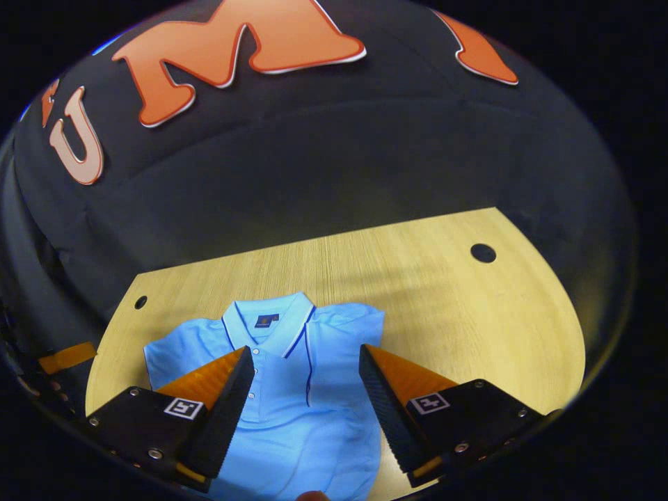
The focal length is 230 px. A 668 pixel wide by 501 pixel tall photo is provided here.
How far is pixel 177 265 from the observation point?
0.51 meters

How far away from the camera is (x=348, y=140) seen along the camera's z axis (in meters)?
0.29

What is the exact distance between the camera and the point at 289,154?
30.4 cm

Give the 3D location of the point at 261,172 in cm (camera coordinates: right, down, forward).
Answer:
(-11.1, -14.4, 32.4)

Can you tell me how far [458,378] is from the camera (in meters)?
0.21

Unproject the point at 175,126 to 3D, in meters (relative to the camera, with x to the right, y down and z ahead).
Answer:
(-0.229, -0.223, 0.225)

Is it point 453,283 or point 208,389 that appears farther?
point 453,283

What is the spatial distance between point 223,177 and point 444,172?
1.248 ft

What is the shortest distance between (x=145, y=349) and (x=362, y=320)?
42.4 centimetres

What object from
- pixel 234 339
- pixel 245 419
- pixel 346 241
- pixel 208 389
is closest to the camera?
pixel 208 389

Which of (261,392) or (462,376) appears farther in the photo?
(261,392)

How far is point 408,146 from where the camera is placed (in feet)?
0.99

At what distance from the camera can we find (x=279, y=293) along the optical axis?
37.9 cm

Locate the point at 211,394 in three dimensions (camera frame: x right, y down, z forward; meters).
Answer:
(-0.054, 0.077, 0.072)

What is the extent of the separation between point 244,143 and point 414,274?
13.99 inches

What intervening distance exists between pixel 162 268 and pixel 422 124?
740 millimetres

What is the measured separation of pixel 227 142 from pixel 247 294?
0.31 meters

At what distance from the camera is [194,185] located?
32.2cm

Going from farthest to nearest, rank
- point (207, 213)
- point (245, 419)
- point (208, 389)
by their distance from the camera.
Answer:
point (207, 213), point (245, 419), point (208, 389)

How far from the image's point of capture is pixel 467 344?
0.24 m

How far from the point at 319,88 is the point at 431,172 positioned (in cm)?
23.4

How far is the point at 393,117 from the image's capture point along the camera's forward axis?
0.26 metres

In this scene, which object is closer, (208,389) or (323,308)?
(208,389)
